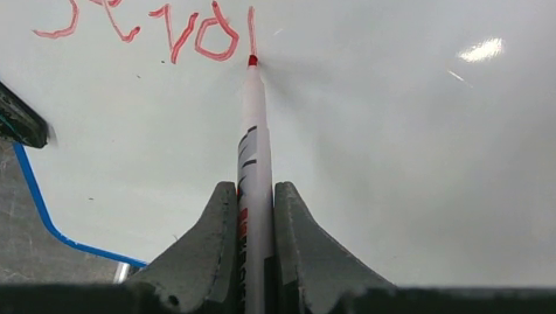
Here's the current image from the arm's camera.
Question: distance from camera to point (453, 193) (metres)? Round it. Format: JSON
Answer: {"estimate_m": 0.20}

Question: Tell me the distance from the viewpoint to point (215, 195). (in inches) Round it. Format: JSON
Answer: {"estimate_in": 5}

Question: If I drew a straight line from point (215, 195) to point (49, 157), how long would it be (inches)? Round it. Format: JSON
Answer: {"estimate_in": 6}

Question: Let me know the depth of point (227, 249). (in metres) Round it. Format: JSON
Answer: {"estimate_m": 0.09}

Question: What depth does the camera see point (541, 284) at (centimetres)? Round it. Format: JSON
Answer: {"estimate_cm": 23}

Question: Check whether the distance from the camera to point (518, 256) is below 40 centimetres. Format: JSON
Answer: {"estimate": true}

